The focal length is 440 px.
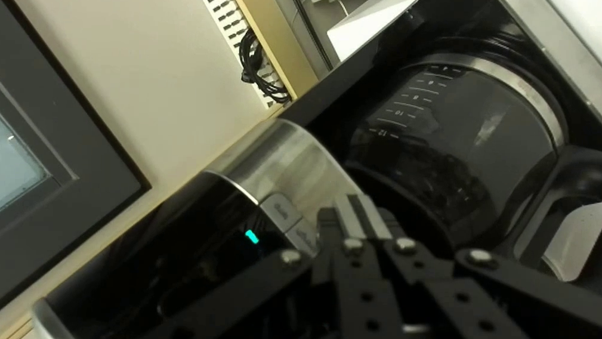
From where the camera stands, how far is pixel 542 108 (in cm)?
28.4

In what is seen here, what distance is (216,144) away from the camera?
1.864 feet

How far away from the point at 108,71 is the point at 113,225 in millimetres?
175

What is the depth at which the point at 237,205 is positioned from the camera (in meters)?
0.18

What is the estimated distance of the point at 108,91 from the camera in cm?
49.0

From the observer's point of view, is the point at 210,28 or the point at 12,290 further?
the point at 210,28

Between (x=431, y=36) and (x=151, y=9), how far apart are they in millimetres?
348

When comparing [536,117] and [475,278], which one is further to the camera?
[536,117]

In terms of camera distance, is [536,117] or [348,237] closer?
[348,237]

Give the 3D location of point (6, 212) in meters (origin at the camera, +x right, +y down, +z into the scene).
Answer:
(-0.305, 0.045, 0.434)

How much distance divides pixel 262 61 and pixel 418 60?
269mm

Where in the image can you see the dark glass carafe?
(457,142)

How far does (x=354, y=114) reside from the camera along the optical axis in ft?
0.95

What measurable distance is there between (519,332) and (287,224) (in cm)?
10.7

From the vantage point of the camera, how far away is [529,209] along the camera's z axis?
0.26 metres

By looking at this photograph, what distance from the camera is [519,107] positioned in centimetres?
28.4

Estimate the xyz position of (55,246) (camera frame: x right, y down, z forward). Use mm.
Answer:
(-261, 82, 450)

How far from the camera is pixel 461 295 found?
0.10 metres
